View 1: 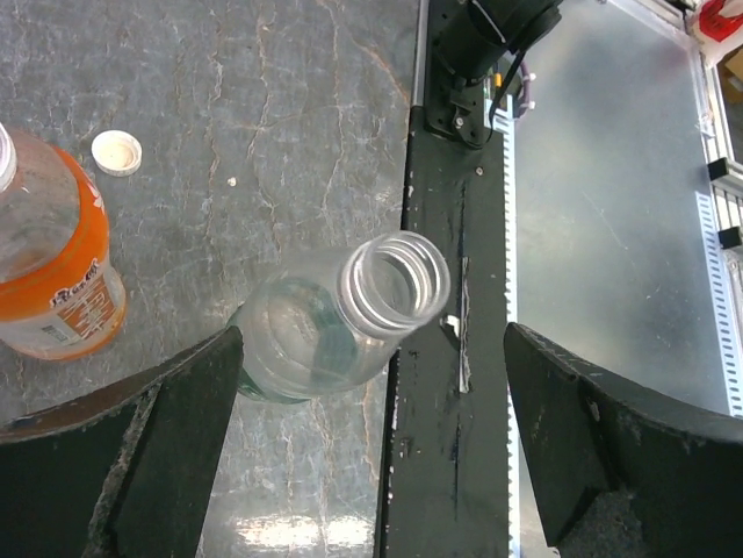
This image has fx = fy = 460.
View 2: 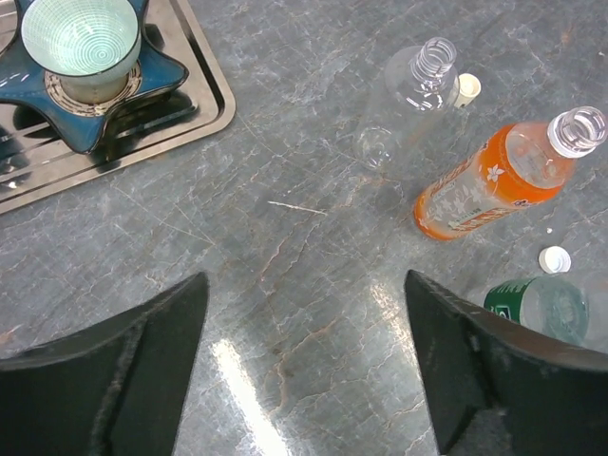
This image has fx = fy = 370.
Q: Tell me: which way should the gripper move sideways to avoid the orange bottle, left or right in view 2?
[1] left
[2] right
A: [1] left
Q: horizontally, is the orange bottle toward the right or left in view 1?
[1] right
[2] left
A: [2] left
